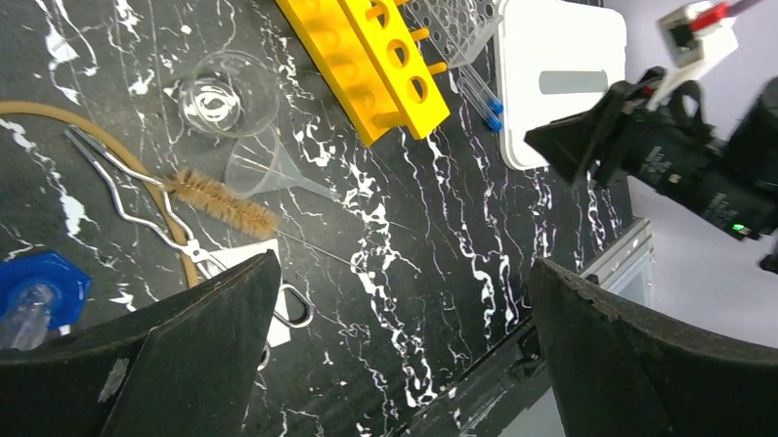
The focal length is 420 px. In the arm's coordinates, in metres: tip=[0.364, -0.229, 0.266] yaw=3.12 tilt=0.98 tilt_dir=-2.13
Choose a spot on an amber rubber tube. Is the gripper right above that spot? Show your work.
Amber rubber tube: at (32, 109)
Going straight down, the gripper lands at: (228, 210)
Offset right in the picture ~ -0.114 m
Offset up in the picture ~ 0.070 m
Picture right, in the arm's axes = (cos(yaw), sin(yaw)) = (cos(3.12), sin(3.12)) = (-1.000, 0.022)
Picture up, in the arm's axes = (-sin(yaw), cos(yaw)) = (-0.022, -1.000)
Move = offset right * picture right + offset up * picture up = -0.114 * (-1.000, 0.022) + 0.070 * (-0.022, -1.000) = (0.112, -0.073) m
Target = tip + move = (0.364, -0.229) + (0.112, -0.073) = (0.476, -0.302) m
Distance to move = sqrt(0.112**2 + (-0.073)**2) = 0.134 m
Lined up (within 0.02 m)? 0.134 >= 0.02, so no
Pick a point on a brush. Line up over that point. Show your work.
Brush: at (196, 190)
Going straight down, the gripper lands at: (228, 210)
Offset right in the picture ~ -0.022 m
Offset up in the picture ~ 0.016 m
Picture right, in the arm's axes = (cos(yaw), sin(yaw)) = (cos(3.12), sin(3.12)) = (-1.000, 0.022)
Picture up, in the arm's axes = (-sin(yaw), cos(yaw)) = (-0.022, -1.000)
Move = offset right * picture right + offset up * picture up = -0.022 * (-1.000, 0.022) + 0.016 * (-0.022, -1.000) = (0.022, -0.016) m
Target = tip + move = (0.364, -0.229) + (0.022, -0.016) = (0.386, -0.245) m
Distance to move = sqrt(0.022**2 + (-0.016)**2) = 0.027 m
Lined up before moving (within 0.02 m)? 0.027 >= 0.02, so no
